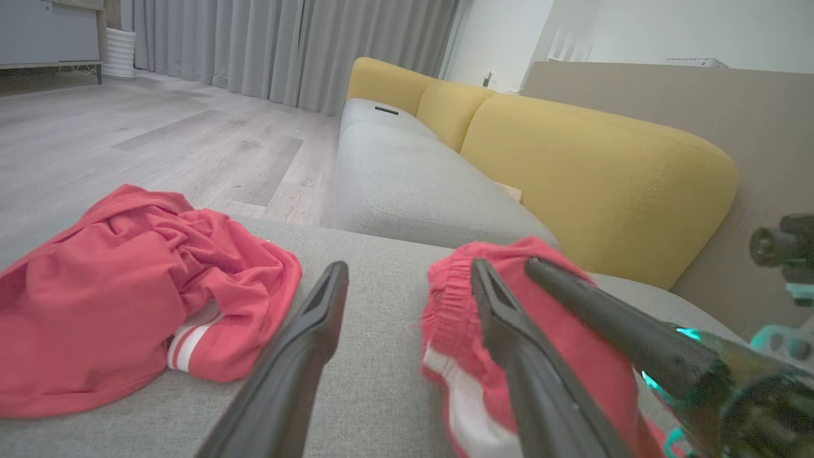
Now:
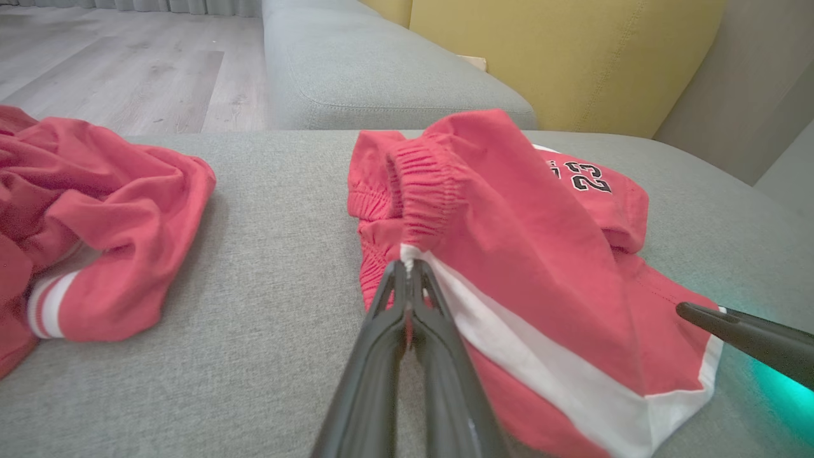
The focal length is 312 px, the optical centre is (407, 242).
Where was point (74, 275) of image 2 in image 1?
[205, 328]
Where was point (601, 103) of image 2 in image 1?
[620, 249]
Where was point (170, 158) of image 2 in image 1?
[276, 253]
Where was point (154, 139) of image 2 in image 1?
[255, 224]
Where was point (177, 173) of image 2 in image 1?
[279, 265]
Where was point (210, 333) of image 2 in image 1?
hidden
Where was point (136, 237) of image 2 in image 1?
[255, 312]
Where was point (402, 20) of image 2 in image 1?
[455, 144]
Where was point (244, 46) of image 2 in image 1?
[320, 138]
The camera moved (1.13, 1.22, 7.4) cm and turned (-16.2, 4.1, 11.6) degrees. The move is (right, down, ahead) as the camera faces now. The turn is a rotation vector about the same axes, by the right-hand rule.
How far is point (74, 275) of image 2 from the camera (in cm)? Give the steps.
Match in image 1: (205, 328)
Lens distortion: too large to triangulate
Depth by eye ≈ 13.8 cm
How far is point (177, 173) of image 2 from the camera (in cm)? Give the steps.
Match in image 1: (279, 265)
Lens distortion: small
With the camera's turn undone = (279, 265) rotated by (16.2, -4.1, -11.6) degrees = (250, 205)
Shift in x = 250 − 177 = 73 px
Pixels from centre = 250 − 407 = -157 px
Depth = (focal length × move right − pixels from centre × move ahead) ÷ shift = (312 × 1.13 − (-157) × 7.4) ÷ 73 = (352.56 − (-1161.8)) ÷ 73 = 1514.36 ÷ 73 = 20.7 cm
